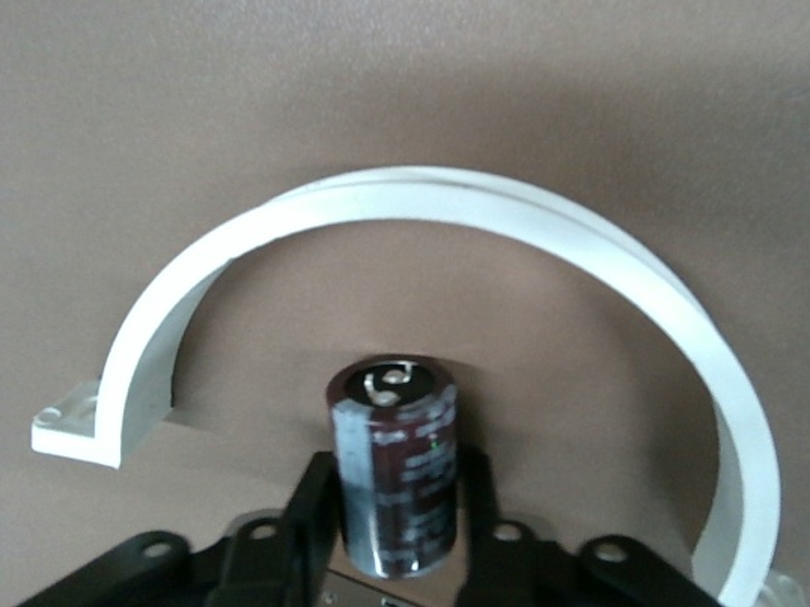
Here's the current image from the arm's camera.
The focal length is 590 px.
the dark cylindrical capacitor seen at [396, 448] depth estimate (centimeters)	13
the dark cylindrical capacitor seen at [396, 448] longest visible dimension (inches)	2
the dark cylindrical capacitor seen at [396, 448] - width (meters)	0.03
